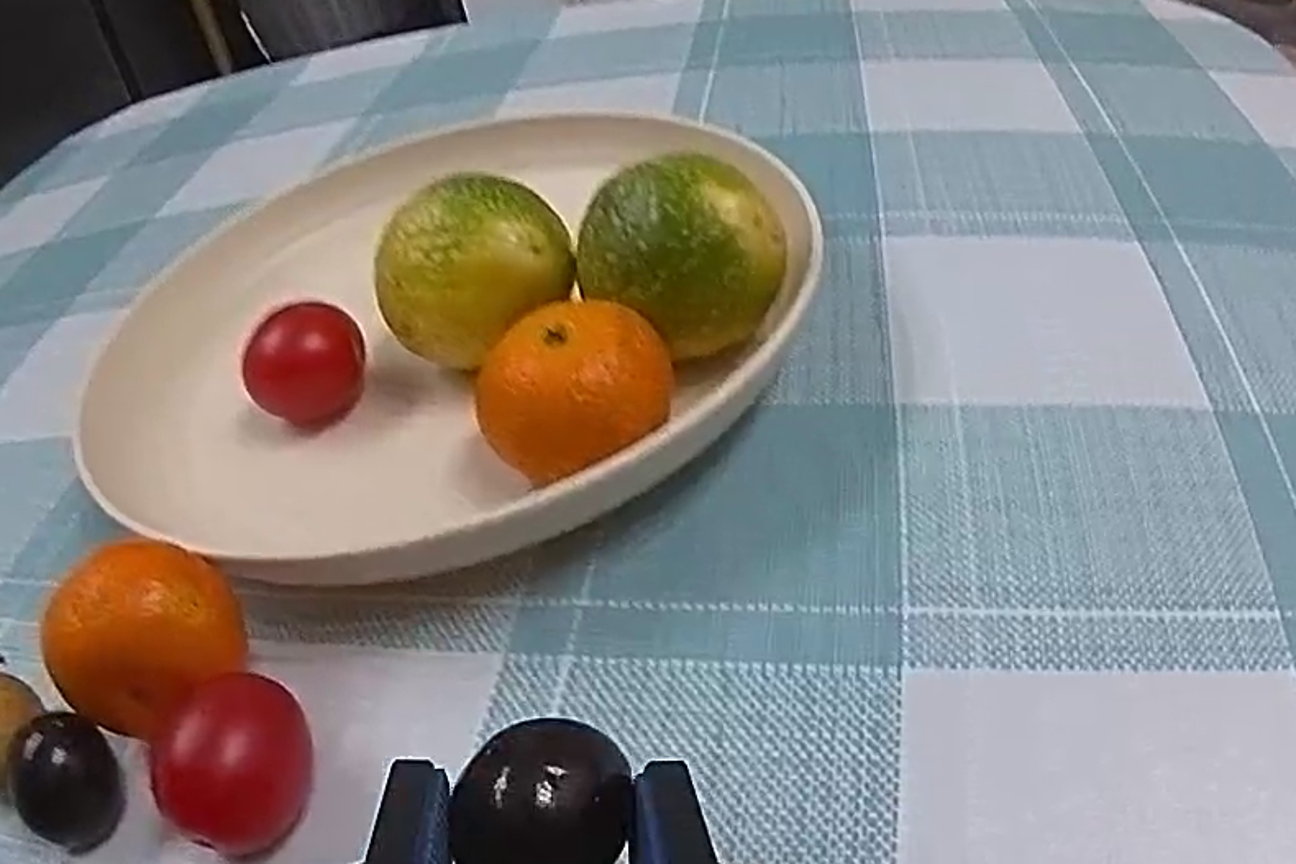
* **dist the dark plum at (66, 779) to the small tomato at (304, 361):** 12.1 centimeters
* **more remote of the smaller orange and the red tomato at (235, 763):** the smaller orange
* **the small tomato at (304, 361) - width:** 3.3 centimeters
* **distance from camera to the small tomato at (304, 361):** 24.8 centimeters
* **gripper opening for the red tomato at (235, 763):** 3.0 centimeters
